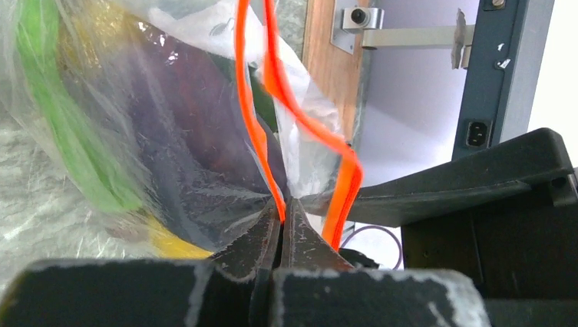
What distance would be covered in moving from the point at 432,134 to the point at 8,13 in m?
0.727

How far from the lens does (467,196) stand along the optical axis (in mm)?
147

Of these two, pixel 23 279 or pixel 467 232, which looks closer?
pixel 23 279

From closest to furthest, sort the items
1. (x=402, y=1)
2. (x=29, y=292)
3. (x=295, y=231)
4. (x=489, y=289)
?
(x=29, y=292) < (x=295, y=231) < (x=489, y=289) < (x=402, y=1)

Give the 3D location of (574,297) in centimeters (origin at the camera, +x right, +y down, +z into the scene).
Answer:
(11.0, 5.2, 12.2)

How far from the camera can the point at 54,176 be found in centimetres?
26.2

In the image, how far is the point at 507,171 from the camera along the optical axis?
5.52 inches

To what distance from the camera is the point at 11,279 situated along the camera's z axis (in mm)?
250

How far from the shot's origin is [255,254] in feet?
0.268

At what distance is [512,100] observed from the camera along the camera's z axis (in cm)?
32.2

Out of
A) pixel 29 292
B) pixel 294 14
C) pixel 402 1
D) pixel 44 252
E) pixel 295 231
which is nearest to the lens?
pixel 29 292

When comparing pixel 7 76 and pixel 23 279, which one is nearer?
pixel 23 279

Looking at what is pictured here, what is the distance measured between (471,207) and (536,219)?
0.029m

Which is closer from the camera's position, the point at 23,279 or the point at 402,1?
the point at 23,279

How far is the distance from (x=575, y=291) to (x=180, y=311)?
0.511 feet

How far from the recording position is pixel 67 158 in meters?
0.256

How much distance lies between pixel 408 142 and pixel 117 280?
0.797 meters

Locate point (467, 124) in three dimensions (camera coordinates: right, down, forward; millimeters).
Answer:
(188, -41, 340)

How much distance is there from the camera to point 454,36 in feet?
1.472

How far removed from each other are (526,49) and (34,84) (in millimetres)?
431

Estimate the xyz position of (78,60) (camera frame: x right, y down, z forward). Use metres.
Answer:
(-0.144, -0.071, 0.231)

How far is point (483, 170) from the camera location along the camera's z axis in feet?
0.481

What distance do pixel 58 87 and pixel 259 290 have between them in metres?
0.255
